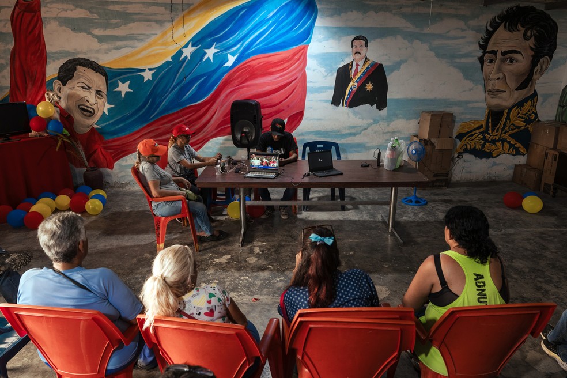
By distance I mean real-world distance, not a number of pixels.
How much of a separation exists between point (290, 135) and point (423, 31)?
2.78 m

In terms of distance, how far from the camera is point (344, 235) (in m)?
4.39

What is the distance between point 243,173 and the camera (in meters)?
4.18

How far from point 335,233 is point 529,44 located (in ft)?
14.3

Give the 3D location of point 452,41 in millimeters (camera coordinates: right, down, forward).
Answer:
(2558, -2234, 5875)

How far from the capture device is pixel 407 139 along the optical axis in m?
6.25

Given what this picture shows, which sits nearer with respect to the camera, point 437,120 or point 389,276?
point 389,276

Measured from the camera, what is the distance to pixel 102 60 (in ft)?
19.3

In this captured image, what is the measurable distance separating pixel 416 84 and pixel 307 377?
17.4ft

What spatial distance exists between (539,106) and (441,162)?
1852mm

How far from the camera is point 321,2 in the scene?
5.68 metres

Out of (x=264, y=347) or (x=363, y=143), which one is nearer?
(x=264, y=347)

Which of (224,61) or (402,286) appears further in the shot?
(224,61)

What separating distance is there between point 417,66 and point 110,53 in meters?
4.68

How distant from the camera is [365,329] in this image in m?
1.63

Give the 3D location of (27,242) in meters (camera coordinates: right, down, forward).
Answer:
(-2.84, 0.59, 4.30)

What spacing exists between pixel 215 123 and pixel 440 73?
359cm

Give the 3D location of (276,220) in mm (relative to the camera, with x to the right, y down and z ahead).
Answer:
(-90, 399, 4824)

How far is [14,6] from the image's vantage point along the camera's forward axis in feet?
18.6

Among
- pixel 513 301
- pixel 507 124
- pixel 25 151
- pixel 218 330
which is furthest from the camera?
pixel 507 124

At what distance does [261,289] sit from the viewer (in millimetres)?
3314

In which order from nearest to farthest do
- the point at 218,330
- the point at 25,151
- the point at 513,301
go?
the point at 218,330, the point at 513,301, the point at 25,151

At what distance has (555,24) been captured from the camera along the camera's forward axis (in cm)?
582
